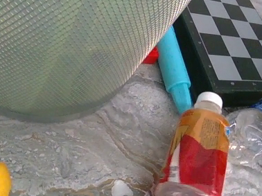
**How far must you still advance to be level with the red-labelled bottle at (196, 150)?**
13.1 cm.

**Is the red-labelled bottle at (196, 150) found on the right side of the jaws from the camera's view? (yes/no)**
Yes.

